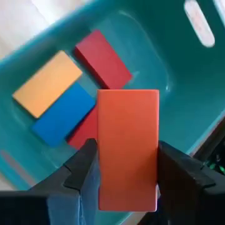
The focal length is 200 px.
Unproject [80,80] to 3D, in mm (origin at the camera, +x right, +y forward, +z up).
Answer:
(-32, 204, 33)

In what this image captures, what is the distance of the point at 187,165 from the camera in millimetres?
73

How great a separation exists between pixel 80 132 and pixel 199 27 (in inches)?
8.37

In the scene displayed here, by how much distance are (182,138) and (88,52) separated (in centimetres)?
12.2

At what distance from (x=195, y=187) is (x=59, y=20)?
0.637 feet

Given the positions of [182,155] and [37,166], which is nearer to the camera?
[182,155]

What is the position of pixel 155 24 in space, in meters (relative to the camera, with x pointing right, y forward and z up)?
(0.048, 0.225, 0.097)

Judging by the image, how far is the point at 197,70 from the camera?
228 mm

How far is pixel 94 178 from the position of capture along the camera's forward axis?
0.276 feet

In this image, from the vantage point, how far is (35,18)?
189 millimetres

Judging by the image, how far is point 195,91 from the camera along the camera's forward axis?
0.746 ft

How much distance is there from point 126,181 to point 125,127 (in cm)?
2.4

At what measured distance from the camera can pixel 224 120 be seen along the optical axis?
0.297 m

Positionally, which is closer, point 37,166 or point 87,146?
point 87,146

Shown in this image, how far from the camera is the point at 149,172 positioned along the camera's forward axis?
0.091 m

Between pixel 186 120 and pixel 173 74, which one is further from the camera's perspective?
pixel 173 74

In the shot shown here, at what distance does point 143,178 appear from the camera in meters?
0.091
